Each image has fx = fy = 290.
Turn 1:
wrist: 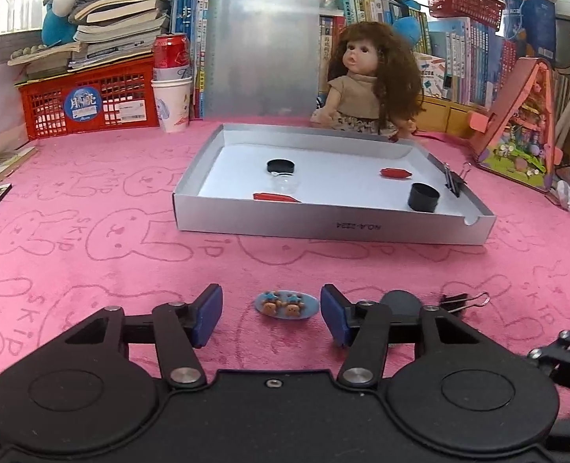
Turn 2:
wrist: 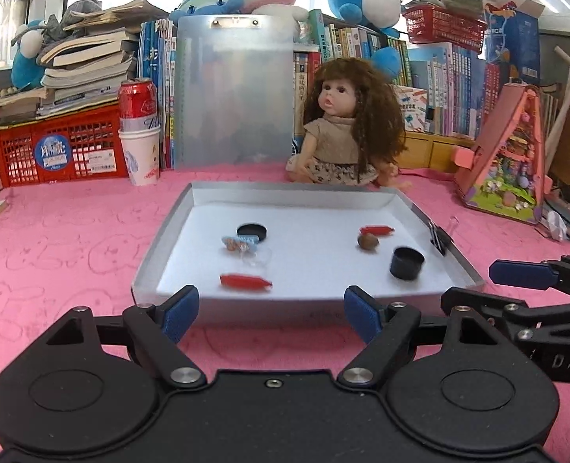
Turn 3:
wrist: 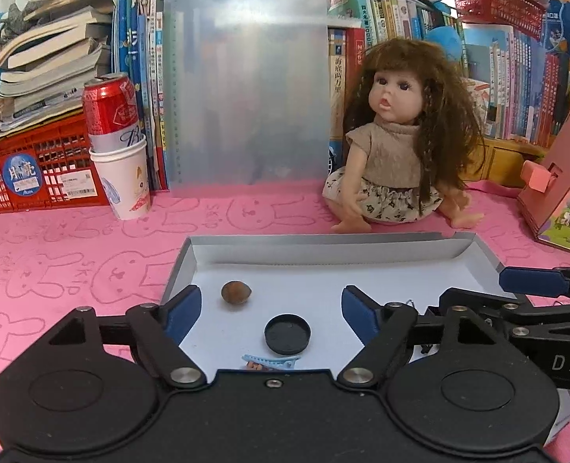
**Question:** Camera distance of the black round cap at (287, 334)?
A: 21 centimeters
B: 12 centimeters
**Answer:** A

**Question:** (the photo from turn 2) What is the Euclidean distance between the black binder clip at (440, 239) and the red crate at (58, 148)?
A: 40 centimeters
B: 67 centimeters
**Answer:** B

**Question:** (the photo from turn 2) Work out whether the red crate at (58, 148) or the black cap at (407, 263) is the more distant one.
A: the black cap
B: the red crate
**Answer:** B

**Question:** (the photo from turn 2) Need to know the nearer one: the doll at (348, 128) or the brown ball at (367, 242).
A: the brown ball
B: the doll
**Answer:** A

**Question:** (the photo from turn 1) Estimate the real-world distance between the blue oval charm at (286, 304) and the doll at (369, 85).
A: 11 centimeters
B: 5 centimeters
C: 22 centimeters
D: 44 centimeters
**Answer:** D

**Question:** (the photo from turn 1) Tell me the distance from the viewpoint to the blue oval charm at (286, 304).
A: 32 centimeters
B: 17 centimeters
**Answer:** B

